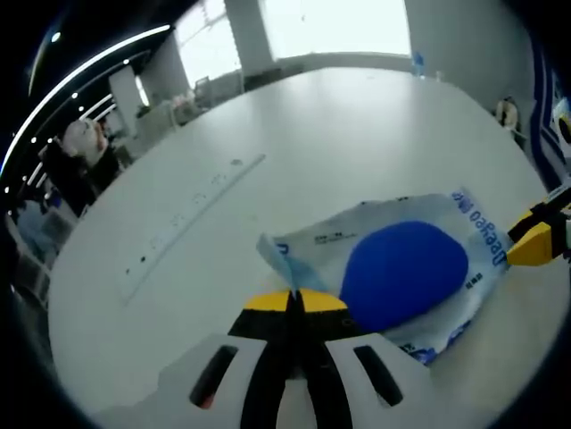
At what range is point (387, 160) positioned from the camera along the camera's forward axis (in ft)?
0.73

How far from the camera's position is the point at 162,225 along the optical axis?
0.22m

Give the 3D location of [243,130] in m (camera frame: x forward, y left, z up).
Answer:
(0.398, 0.115, 0.184)

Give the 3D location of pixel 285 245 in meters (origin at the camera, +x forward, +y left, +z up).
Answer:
(0.142, 0.005, -0.026)

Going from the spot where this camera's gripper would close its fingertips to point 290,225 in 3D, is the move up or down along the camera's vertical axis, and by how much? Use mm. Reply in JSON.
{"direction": "up", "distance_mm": 36}

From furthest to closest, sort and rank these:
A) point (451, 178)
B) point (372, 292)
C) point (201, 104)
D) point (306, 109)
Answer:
point (201, 104)
point (306, 109)
point (451, 178)
point (372, 292)

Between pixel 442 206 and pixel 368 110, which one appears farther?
pixel 368 110

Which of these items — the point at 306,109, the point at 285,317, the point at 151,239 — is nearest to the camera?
the point at 285,317

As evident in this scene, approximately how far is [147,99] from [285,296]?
6.22 meters

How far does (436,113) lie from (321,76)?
83.0 centimetres

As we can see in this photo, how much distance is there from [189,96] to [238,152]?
9.705ft

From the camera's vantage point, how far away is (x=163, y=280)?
15.4 centimetres

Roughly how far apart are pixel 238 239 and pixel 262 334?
122 mm

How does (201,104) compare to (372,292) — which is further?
(201,104)

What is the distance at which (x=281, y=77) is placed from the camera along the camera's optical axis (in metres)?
1.81

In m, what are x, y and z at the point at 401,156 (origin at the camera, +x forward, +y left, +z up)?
(0.224, -0.149, 0.074)

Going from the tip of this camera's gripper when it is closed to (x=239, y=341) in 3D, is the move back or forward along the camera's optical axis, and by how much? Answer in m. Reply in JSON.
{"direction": "back", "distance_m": 0.067}

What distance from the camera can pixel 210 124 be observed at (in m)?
0.53

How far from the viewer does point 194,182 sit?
27.3 centimetres

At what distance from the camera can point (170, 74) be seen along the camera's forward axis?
2.87 meters

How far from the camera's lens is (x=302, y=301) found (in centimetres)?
9.1

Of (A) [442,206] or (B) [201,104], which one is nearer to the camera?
(A) [442,206]

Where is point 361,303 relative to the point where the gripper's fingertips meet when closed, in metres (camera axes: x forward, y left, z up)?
(-0.019, -0.046, -0.009)

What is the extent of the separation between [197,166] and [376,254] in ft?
1.06

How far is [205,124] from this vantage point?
550 mm

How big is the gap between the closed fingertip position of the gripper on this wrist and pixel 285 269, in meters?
0.01

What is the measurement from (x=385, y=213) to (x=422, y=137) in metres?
0.23
